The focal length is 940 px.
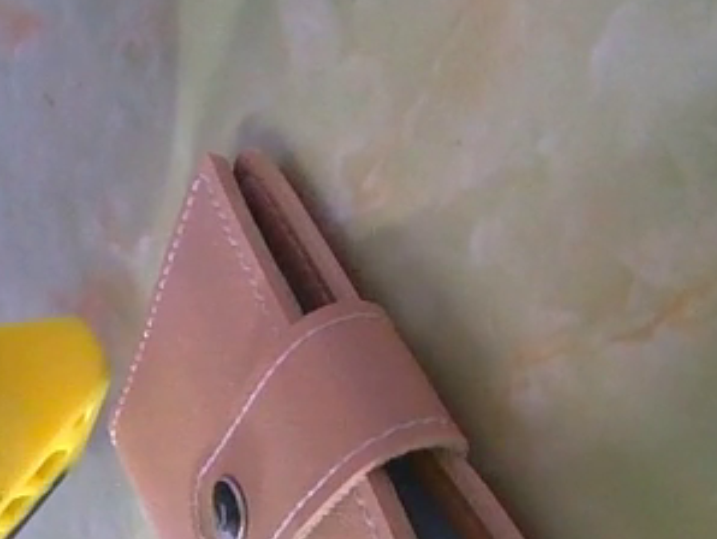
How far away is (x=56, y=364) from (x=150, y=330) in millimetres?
40

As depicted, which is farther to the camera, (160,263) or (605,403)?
(160,263)

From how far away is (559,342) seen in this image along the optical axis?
0.353 ft

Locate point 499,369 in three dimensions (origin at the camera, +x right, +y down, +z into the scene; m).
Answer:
(0.018, 0.013, 0.117)

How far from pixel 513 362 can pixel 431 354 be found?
16mm

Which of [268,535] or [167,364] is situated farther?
[167,364]

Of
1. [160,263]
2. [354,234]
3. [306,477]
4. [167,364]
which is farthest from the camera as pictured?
[160,263]

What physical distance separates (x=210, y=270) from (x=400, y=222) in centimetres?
3.5

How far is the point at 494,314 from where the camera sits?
0.381 feet

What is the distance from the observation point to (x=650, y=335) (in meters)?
0.10

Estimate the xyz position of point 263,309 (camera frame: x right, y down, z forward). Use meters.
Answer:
(-0.013, 0.006, 0.134)

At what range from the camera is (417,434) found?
0.366 ft

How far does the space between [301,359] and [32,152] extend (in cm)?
15.5

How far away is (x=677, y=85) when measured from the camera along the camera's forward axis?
9.1cm

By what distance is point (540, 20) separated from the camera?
0.10 metres

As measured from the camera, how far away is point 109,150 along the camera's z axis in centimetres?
20.8

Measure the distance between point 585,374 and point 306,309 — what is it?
48 mm

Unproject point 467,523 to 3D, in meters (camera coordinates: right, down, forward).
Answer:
(0.014, 0.031, 0.114)

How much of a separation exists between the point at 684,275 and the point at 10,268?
22.8cm

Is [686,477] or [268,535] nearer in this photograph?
[686,477]

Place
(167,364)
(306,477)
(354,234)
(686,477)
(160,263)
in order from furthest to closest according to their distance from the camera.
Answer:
(160,263)
(167,364)
(354,234)
(306,477)
(686,477)

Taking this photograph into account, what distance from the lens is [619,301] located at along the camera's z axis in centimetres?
10.0

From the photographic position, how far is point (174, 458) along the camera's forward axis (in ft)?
0.54
